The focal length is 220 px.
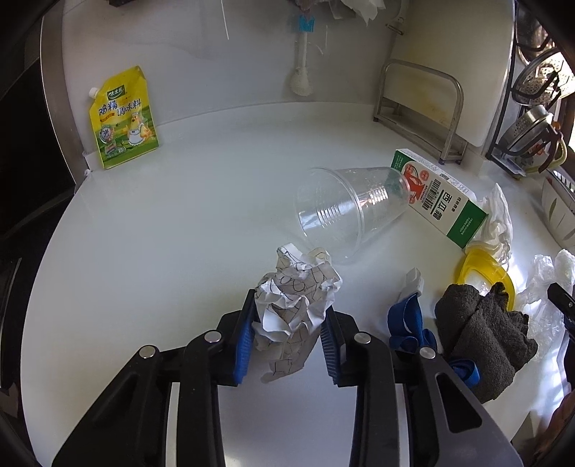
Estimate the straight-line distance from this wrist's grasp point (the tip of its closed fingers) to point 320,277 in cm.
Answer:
3.6

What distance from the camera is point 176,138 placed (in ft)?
1.142

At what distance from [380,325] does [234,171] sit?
23.5cm

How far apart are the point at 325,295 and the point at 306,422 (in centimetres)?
7.8

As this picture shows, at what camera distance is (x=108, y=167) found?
0.301m

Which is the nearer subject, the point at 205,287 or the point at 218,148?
the point at 205,287

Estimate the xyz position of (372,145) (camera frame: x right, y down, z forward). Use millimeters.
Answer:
(147, -165, 337)

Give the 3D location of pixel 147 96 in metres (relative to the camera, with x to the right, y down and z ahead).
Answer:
(-0.250, -0.258, 0.270)

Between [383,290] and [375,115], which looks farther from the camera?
[375,115]

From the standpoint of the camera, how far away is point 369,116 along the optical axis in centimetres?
44.4

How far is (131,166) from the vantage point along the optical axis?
299 mm

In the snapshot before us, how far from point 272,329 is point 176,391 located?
3.16 inches

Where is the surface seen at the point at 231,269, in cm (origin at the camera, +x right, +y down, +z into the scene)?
(-4.3, 2.2, 16.5)

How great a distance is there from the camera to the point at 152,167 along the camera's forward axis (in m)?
0.287

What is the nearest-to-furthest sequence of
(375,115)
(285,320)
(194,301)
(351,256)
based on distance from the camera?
(285,320) < (194,301) < (351,256) < (375,115)

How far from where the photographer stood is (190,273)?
0.160m

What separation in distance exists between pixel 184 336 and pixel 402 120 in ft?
1.769

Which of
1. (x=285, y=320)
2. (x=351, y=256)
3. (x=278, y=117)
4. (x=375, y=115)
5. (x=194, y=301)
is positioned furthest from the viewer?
(x=375, y=115)

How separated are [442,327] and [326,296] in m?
0.095

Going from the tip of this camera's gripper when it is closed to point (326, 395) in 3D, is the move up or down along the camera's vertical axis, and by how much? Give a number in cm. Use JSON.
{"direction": "down", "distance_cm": 5.6}

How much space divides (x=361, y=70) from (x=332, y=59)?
77 mm

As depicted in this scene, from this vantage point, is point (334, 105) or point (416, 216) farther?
point (334, 105)

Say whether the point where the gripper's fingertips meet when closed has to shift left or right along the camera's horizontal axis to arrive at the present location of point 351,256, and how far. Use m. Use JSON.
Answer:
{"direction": "right", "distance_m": 0.052}

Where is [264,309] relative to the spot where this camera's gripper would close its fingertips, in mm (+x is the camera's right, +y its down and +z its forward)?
(-10, -4, -36)

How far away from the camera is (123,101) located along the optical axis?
0.828 feet

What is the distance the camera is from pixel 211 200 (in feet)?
0.730

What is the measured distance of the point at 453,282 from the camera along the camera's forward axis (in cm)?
15.4
